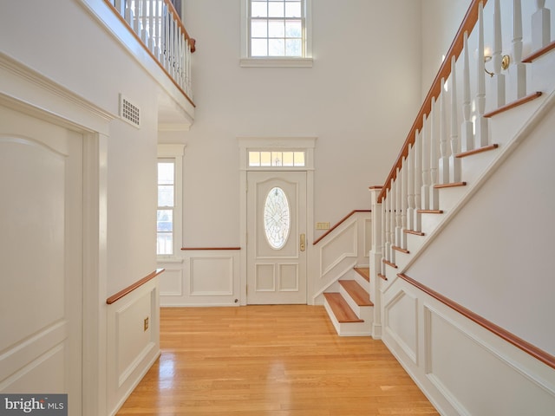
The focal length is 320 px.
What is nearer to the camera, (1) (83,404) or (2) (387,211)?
(1) (83,404)

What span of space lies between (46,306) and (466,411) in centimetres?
253

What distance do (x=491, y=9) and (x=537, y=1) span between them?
2.52 metres

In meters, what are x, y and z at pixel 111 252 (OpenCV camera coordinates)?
(-1.15, 0.31, 2.19)

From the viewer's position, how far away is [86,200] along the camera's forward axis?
1.98 m

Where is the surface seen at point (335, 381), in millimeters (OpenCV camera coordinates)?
(478, 1441, 2635)

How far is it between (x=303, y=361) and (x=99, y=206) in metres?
2.21

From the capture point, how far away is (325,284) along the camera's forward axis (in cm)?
468

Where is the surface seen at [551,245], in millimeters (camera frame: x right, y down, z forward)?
(1158, 159, 1341)

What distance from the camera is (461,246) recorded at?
1987 mm

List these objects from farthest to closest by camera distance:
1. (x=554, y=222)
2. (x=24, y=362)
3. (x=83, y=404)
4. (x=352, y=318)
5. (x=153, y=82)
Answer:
1. (x=352, y=318)
2. (x=153, y=82)
3. (x=83, y=404)
4. (x=24, y=362)
5. (x=554, y=222)

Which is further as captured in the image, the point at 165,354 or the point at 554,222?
the point at 165,354

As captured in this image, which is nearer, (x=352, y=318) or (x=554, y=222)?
(x=554, y=222)

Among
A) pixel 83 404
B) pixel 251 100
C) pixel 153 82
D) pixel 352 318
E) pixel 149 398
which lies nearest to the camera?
pixel 83 404

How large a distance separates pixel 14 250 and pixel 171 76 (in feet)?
8.17

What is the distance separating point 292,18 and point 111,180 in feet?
12.9

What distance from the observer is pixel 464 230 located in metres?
1.97

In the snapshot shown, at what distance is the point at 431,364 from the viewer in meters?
2.39

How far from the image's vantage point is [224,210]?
4652 millimetres

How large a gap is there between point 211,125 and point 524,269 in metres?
4.07

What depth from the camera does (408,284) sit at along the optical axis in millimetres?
2738

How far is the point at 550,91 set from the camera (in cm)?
133

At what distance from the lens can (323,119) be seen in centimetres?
470
